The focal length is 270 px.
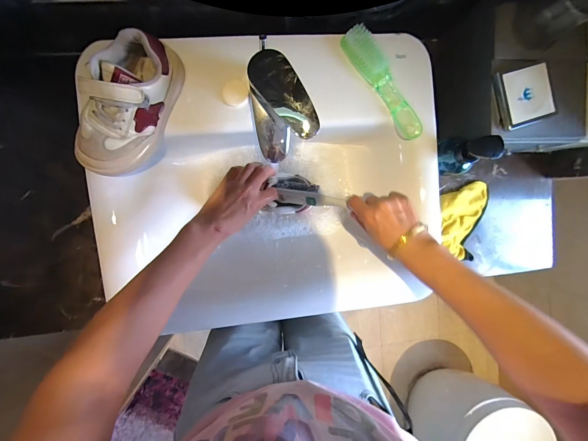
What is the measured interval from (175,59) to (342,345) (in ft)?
1.679

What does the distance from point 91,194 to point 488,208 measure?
0.737 metres

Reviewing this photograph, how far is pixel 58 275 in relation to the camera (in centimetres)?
50.2

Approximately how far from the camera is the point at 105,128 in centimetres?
34.9

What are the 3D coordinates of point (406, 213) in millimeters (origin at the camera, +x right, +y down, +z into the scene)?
(146, -9, 352)

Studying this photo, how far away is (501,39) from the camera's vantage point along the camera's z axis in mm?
404

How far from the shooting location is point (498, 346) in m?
0.277

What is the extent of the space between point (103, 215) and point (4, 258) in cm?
28.1

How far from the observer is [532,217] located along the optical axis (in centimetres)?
59.3

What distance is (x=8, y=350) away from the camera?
59.1 centimetres

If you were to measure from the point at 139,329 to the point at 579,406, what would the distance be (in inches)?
15.61

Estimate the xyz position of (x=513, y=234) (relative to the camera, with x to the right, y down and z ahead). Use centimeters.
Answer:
(48.0, 3.1, 59.6)

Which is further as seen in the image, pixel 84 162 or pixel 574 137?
pixel 574 137

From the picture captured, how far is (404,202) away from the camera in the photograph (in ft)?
1.172

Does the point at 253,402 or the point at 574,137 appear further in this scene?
the point at 574,137

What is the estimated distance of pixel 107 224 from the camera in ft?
1.366

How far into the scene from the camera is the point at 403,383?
130.7 cm

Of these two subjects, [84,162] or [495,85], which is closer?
[84,162]

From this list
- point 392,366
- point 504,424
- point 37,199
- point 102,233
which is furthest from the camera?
point 392,366

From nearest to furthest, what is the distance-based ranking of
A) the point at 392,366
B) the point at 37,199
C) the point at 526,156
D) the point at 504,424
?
the point at 37,199, the point at 526,156, the point at 504,424, the point at 392,366

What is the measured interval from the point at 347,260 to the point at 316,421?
0.954 feet

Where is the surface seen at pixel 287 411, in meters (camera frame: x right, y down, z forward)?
(-0.005, 0.163, 0.232)

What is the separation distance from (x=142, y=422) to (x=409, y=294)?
1372 mm
